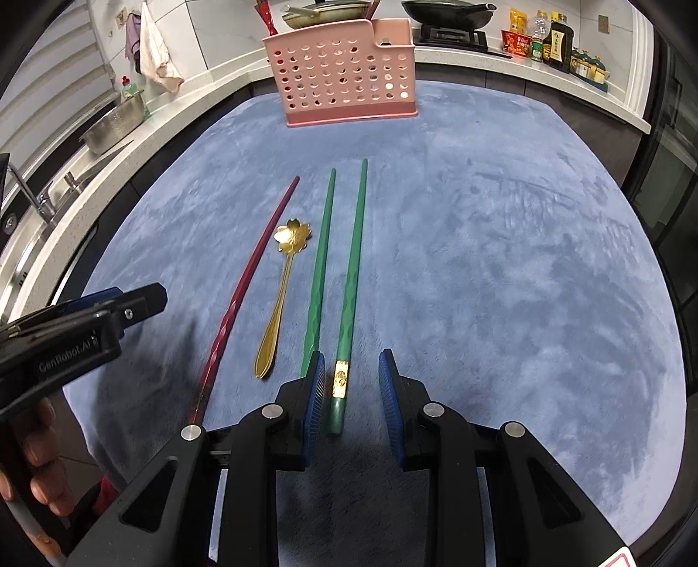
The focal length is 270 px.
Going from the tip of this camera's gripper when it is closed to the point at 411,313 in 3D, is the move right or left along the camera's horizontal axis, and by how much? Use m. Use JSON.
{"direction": "right", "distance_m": 0.035}

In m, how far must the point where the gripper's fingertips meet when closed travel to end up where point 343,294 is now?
0.055

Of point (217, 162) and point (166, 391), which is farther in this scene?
point (217, 162)

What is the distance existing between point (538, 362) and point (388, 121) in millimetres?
322

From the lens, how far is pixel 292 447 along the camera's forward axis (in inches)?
2.63

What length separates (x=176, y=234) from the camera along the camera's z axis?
23.8 cm

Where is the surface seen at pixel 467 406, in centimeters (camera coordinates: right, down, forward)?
(6.1, 5.9, 12.4)

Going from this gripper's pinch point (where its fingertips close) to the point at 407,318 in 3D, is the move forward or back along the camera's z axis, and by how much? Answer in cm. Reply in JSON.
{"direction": "forward", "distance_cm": 2.7}

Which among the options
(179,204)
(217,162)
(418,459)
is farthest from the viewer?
(217,162)

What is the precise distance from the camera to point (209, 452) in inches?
2.46

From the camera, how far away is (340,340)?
15.2cm

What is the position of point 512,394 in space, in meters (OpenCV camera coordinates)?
(0.089, 0.055, 0.121)

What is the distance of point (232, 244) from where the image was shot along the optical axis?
0.213 meters

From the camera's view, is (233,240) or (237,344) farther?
(233,240)

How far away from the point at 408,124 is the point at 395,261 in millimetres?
224

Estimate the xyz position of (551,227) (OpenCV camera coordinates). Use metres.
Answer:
(0.168, -0.055, 0.176)

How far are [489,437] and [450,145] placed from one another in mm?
283

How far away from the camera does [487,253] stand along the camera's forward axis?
0.563ft

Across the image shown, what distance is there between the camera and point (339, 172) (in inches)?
9.57

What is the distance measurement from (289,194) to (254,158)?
0.116 metres

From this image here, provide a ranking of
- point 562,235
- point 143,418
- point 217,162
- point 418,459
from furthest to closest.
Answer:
1. point 217,162
2. point 562,235
3. point 143,418
4. point 418,459

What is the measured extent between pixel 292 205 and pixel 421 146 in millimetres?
153

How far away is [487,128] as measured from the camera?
0.271 meters

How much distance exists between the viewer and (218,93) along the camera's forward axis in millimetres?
486

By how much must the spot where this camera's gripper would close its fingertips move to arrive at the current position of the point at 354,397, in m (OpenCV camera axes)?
(0.001, 0.019, 0.007)

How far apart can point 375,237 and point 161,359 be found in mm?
188

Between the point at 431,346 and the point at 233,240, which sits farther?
the point at 233,240
